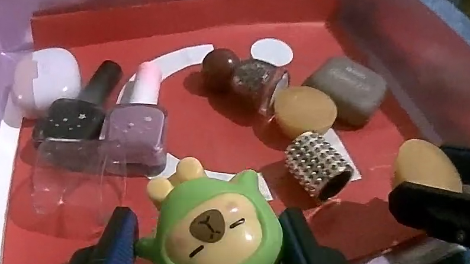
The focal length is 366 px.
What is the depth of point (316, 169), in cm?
17.0
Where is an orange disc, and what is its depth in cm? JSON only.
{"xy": [305, 113], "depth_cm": 20.4}
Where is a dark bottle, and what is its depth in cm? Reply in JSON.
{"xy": [76, 116], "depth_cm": 18.9}
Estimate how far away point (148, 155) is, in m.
0.182
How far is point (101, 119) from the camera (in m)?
0.191
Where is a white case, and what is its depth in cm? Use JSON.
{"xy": [46, 80], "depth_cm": 20.3}
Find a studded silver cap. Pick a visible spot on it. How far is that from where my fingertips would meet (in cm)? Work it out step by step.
Where the fingertips would meet: at (204, 218), depth ≈ 13.1 cm
Studded silver cap: at (317, 169), depth ≈ 17.0 cm
Forward = object depth - fingertip depth = 17.0 - 13.1 = 3.9 cm
Right of the fingertips ≈ 5.5 cm
Down from the fingertips ≈ -1.2 cm
Straight-line distance = sqrt(forward^2 + right^2 + down^2) = sqrt(3.9^2 + 5.5^2 + (-1.2)^2) = 6.8 cm
